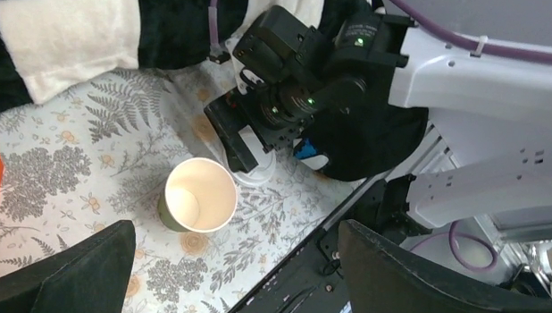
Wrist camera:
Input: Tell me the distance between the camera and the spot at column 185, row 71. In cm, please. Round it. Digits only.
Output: 60
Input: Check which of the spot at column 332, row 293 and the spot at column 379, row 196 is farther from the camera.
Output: spot at column 379, row 196
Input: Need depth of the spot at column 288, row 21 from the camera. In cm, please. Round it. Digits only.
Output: 39
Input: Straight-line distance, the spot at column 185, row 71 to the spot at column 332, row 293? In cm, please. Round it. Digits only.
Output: 42
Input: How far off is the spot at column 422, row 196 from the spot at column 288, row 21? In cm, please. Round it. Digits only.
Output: 29
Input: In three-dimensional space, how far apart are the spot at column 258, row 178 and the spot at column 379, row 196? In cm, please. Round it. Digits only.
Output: 24
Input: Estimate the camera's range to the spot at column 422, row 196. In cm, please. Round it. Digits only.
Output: 52
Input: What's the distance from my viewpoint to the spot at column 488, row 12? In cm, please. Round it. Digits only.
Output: 69
